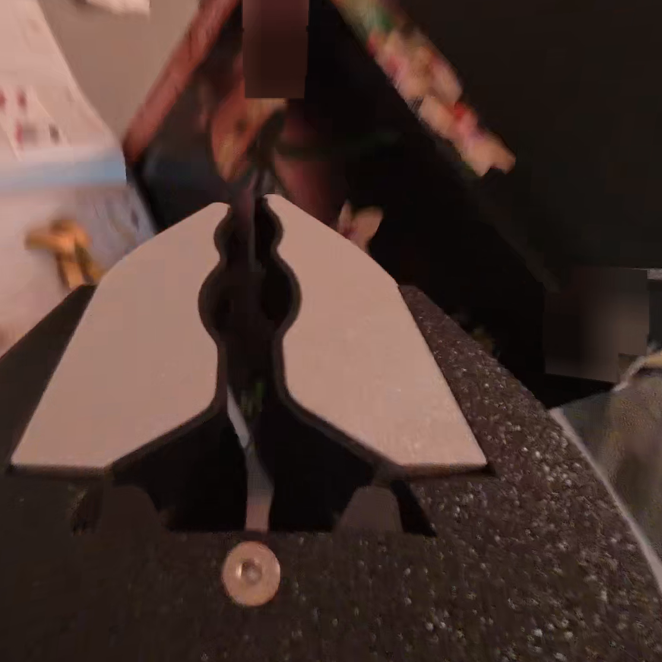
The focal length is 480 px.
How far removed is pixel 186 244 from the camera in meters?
0.100

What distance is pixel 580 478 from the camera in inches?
2.87

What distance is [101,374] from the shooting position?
0.073 meters

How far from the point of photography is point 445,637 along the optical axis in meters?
0.054

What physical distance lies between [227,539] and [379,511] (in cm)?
1.9

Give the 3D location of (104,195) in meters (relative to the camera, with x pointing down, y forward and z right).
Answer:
(-0.091, 0.286, -0.151)

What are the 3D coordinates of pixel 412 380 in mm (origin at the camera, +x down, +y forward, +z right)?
(6, 81, 12)

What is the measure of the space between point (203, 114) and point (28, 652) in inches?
10.44

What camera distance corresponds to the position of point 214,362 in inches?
3.07

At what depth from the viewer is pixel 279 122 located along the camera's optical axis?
0.224 meters

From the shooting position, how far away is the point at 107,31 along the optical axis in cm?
35.2

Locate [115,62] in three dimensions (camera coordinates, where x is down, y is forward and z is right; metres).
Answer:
(-0.227, 0.344, -0.181)

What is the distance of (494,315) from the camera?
0.189m

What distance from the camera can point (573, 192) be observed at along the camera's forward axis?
0.281 m
